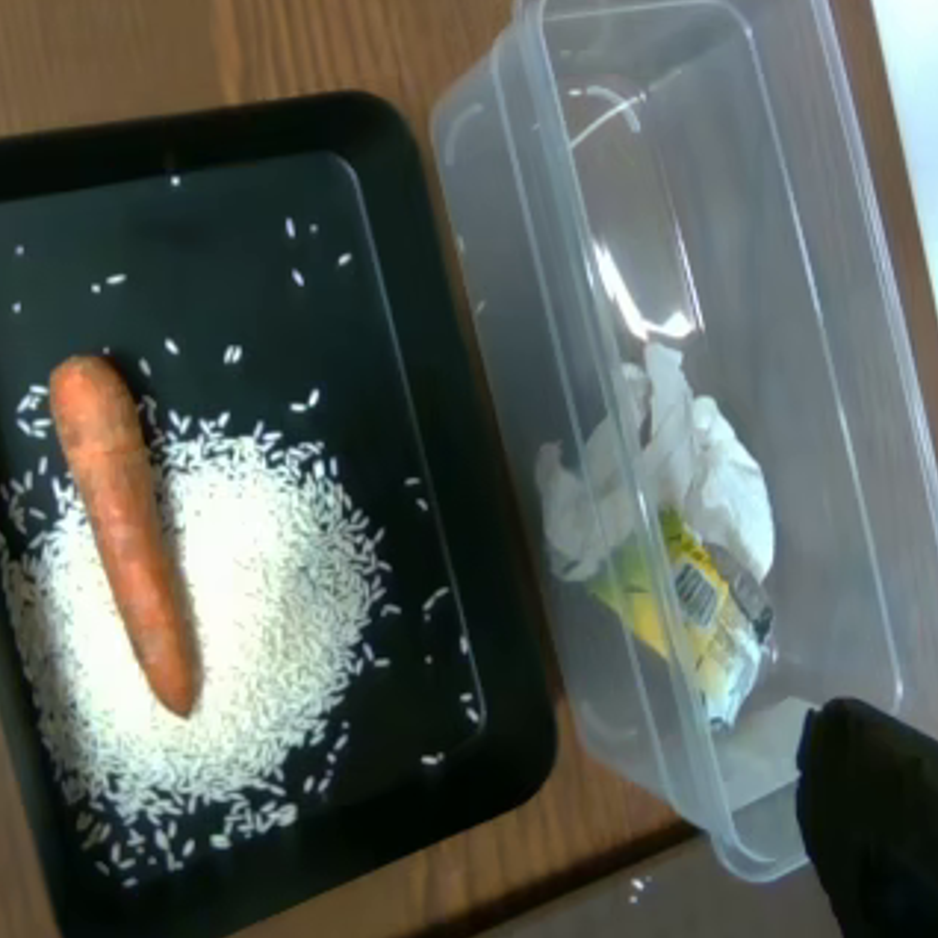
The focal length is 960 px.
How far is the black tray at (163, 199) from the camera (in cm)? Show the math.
Actual size ≈ 28.1 cm
Opposite edges: (129, 126), (329, 887)
Size in the image = √((329 − 129)² + (887 − 126)²) = 787 px
Distance = focal length × actual size ÷ size in the image = 960 × 28.1 ÷ 787 = 34.3 cm
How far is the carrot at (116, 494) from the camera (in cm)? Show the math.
Actual size ≈ 12.7 cm
Opposite edges: (80, 359), (174, 712)
Size in the image = √((174 − 80)² + (712 − 359)²) = 365 px
Distance = focal length × actual size ÷ size in the image = 960 × 12.7 ÷ 365 = 33.4 cm
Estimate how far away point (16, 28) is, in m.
0.34
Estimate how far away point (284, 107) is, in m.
0.34
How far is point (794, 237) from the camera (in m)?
0.39
